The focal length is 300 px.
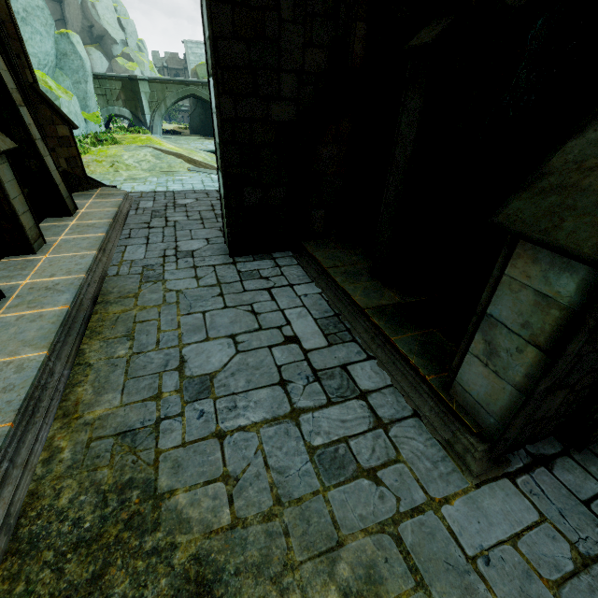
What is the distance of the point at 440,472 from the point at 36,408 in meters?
4.56

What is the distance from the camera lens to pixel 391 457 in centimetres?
327

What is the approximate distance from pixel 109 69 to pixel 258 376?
67.8 m

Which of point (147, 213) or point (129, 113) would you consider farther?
point (129, 113)

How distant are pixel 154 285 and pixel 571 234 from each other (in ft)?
20.6

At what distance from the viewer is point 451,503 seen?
2.90 m

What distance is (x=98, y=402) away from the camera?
371cm

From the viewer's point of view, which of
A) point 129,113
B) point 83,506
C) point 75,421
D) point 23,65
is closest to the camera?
point 83,506

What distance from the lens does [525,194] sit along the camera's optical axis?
239cm

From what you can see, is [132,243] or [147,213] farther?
[147,213]

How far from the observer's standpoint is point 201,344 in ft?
15.3

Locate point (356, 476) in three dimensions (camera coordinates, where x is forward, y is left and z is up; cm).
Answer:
(308, -59, -182)

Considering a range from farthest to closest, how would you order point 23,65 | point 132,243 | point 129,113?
point 129,113, point 23,65, point 132,243

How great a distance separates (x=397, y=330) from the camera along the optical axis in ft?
15.3

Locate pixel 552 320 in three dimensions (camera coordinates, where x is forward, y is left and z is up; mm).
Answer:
(2471, -2096, -181)

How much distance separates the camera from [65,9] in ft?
154

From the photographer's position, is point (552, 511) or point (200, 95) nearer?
point (552, 511)

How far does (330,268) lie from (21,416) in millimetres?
5194

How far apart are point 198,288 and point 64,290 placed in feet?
7.33

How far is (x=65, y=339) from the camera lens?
14.6 feet

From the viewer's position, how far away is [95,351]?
14.5ft

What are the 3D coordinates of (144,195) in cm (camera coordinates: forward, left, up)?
(1168, 604, 403)

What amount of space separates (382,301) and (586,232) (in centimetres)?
338
